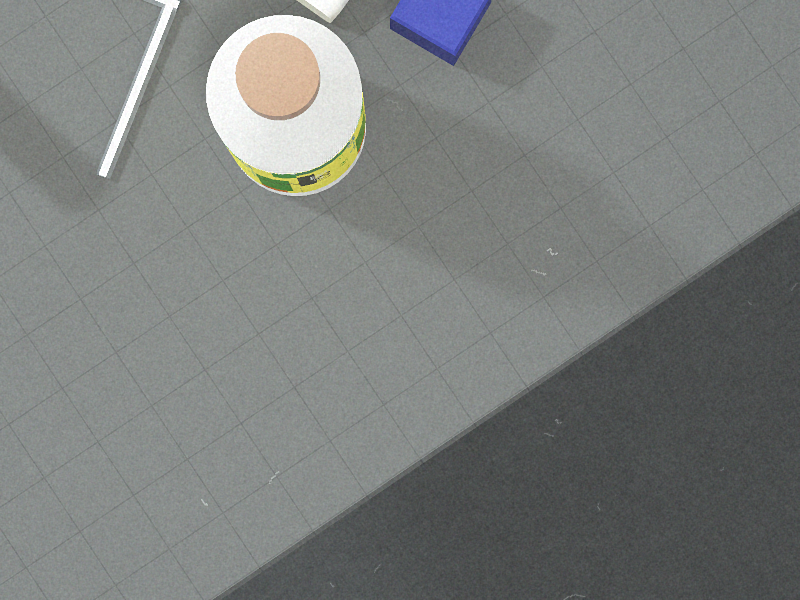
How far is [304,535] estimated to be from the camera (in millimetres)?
984

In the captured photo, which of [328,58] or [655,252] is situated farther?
[655,252]

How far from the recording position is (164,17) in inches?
38.94

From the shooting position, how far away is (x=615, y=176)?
0.991m

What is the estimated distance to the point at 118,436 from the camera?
98.6cm

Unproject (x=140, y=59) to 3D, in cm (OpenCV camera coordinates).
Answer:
(-11.0, -10.2, 99.4)

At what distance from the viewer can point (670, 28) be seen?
0.994 metres

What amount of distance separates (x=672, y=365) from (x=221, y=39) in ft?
2.570

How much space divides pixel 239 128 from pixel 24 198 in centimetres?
15.7

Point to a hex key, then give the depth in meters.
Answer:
(138, 85), 0.988 meters

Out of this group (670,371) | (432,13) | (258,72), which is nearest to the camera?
(258,72)

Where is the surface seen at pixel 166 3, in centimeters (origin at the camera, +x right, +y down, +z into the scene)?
(-9.8, -12.5, 98.9)

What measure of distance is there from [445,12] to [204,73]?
0.354 ft

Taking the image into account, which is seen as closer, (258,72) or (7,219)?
(258,72)

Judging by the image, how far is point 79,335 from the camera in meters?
0.988

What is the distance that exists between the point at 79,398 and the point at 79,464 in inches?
1.09

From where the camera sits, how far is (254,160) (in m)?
0.882

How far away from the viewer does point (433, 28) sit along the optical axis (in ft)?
3.159
